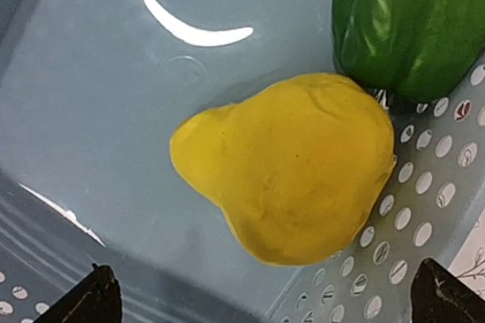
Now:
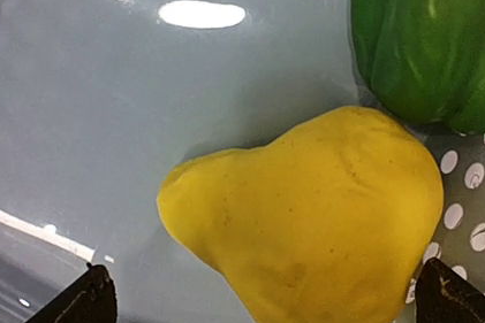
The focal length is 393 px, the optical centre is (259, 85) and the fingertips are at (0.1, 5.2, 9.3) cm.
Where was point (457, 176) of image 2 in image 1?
[412, 142]
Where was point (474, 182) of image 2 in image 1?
[423, 144]
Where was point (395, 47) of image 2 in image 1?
[356, 28]
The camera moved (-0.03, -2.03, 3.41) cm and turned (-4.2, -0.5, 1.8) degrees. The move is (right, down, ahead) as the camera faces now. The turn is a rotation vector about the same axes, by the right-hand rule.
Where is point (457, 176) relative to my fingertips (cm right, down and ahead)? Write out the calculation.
In image 1: (412, 142)
Lens distortion: too large to triangulate
Estimated depth ≈ 9.9 cm
Right of the camera ≈ 5.6 cm
Down from the camera ≈ 2.6 cm
From the fingertips = (right, down, depth) - fingertips = (5.6, 2.6, 9.9) - (0.1, 5.2, 9.3) = (5.5, -2.6, 0.6) cm
Between the fingers? no
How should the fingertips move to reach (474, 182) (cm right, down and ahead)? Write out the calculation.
In image 1: (423, 144)
Lens distortion: too large to triangulate
Estimated depth ≈ 9.3 cm
Right of the camera ≈ 5.8 cm
Down from the camera ≈ 2.6 cm
From the fingertips = (right, down, depth) - fingertips = (5.8, 2.6, 9.3) - (0.1, 5.2, 9.3) = (5.7, -2.6, 0.0) cm
Between the fingers? no
